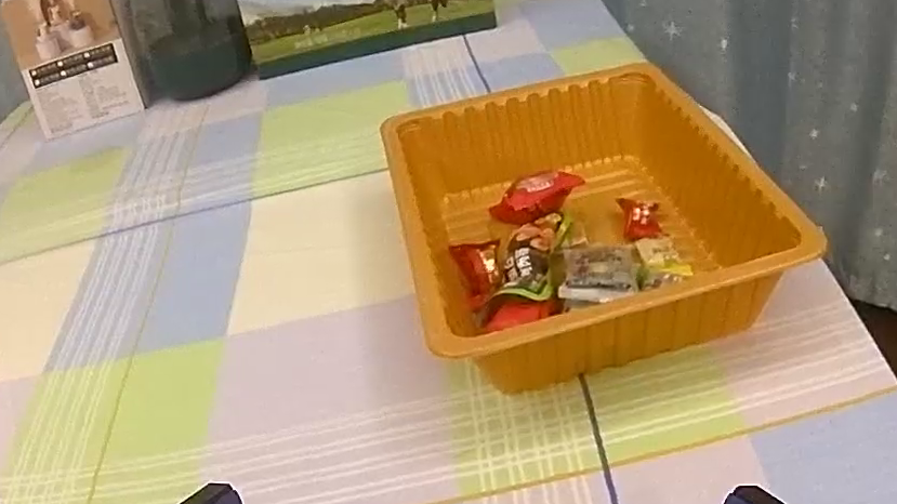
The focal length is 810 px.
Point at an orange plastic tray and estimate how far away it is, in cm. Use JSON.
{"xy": [625, 127], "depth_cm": 60.8}
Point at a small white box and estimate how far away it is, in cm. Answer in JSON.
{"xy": [66, 14], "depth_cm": 77.2}
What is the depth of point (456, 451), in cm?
42.0
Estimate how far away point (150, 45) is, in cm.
81.3
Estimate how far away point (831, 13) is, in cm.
116.9
